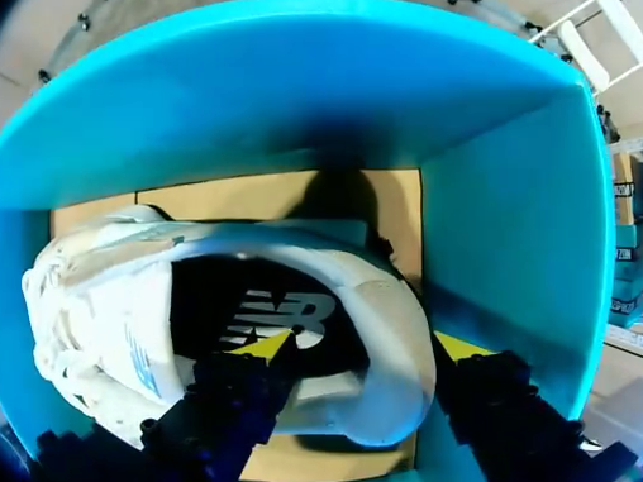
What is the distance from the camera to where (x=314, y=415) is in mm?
86

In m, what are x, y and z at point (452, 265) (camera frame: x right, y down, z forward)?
(0.073, 0.014, 0.136)

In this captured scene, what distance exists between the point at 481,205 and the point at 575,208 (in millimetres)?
53

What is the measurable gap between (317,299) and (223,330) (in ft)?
0.176

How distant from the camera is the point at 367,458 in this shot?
183mm

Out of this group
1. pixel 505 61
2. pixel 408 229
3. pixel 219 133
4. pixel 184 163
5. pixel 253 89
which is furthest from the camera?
pixel 408 229

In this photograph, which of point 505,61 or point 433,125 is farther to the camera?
point 433,125

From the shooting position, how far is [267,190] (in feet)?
0.558

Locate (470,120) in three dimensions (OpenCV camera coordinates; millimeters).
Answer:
(55, -46, 83)

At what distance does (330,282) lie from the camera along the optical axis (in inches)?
3.04

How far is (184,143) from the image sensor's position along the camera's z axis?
9.6cm

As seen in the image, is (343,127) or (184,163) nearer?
(343,127)

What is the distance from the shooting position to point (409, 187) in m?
0.172

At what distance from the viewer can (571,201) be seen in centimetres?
5.2

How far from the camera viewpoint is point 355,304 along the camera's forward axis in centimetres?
6.8

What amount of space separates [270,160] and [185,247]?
7.6 centimetres

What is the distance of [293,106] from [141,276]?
0.076 metres

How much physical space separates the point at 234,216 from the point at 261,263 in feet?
0.184

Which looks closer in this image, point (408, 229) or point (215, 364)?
point (215, 364)

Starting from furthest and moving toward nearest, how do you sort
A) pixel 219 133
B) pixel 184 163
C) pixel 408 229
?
pixel 408 229 → pixel 184 163 → pixel 219 133

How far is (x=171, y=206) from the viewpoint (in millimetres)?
168

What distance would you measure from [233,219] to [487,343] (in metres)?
0.165

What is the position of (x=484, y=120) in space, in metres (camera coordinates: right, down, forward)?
(0.060, -0.047, 0.080)
